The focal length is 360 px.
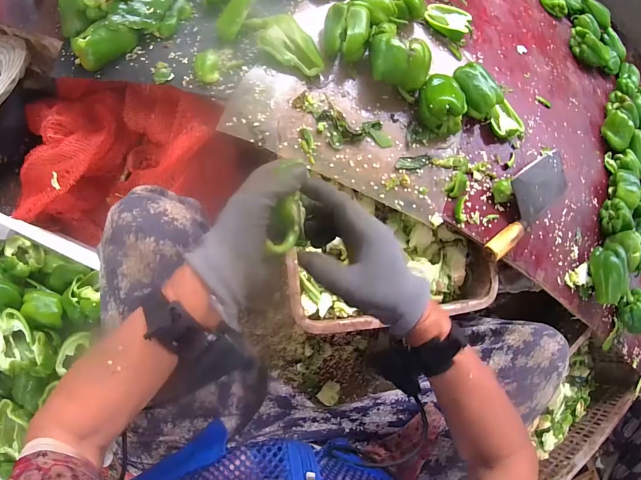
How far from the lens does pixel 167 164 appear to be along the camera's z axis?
0.557 meters

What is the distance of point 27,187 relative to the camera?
54.6 cm

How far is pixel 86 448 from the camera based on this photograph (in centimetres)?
22.2

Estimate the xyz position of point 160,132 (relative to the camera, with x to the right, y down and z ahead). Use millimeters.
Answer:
(-270, -186, 560)

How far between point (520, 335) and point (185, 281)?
41.4 centimetres

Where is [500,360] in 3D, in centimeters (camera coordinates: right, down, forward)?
(24.0, 15.3, 41.3)

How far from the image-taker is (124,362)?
9.98 inches

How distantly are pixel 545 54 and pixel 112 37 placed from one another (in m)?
0.903

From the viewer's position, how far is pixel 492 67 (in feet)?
1.975

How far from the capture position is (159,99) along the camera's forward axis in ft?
1.859

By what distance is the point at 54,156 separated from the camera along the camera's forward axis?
53.7 cm

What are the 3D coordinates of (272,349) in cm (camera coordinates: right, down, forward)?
(-9.5, 23.0, 72.9)

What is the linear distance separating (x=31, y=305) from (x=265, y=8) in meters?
0.645

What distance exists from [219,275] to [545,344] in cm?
40.2

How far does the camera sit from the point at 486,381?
0.307 m

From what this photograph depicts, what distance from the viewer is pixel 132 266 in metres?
0.299
